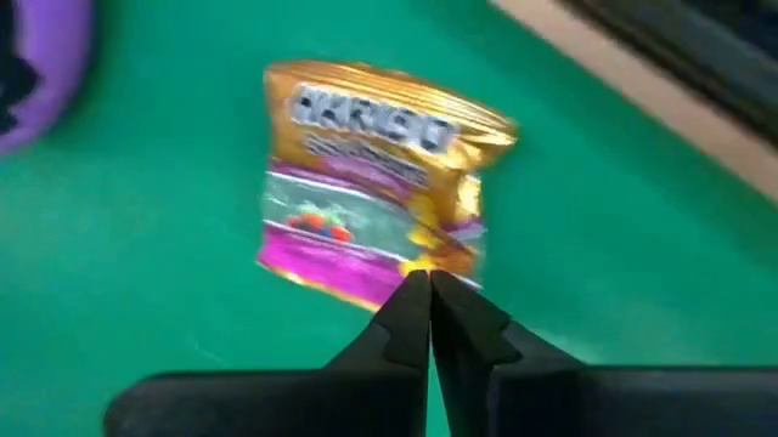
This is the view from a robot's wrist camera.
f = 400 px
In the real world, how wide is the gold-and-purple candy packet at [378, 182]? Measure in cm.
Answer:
Looks like 6.8 centimetres.
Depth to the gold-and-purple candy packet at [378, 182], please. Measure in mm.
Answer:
About 114 millimetres.
